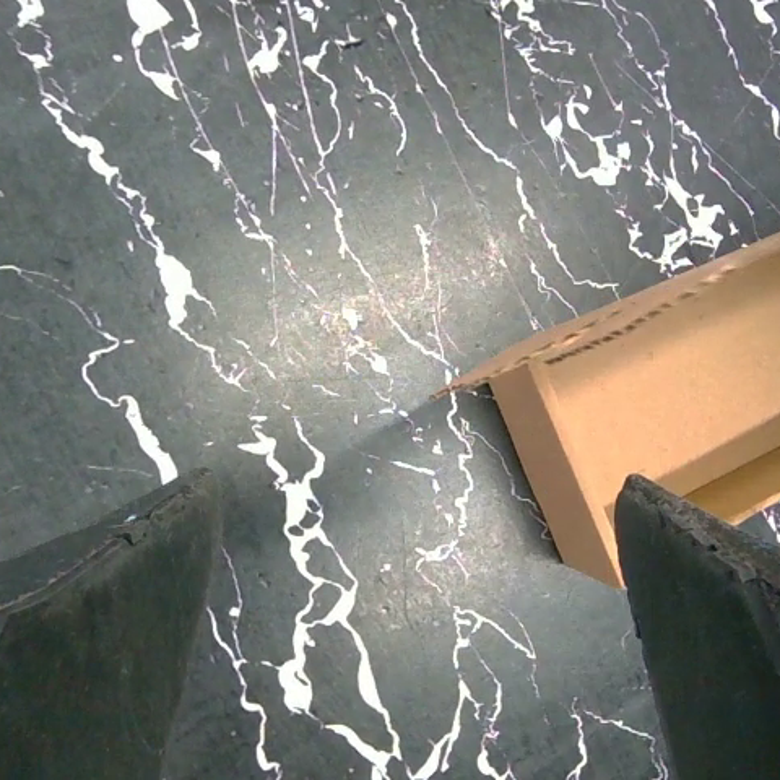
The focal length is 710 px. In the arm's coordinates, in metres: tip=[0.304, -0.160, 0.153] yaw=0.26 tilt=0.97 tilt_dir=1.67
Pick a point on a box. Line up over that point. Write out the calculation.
Box: at (720, 385)
Going straight down, the gripper lands at: (343, 463)
Gap right in the image ≈ 0.171 m
Gap up in the image ≈ 0.034 m
Image right, in the arm's axes = (cos(yaw), sin(yaw)) = (cos(0.26), sin(0.26)) = (0.966, 0.257)
Image up, in the arm's axes = (-sin(yaw), cos(yaw)) = (-0.257, 0.966)
Move = gap right × image right + gap up × image up = 0.171 × (0.966, 0.257) + 0.034 × (-0.257, 0.966) = (0.156, 0.077) m
Target = tip + move = (0.304, -0.160) + (0.156, 0.077) = (0.460, -0.083) m
Length of the move = √(0.156² + 0.077²) = 0.174 m
Lined up before moving (within 0.02 m)? 0.174 ≥ 0.02, so no
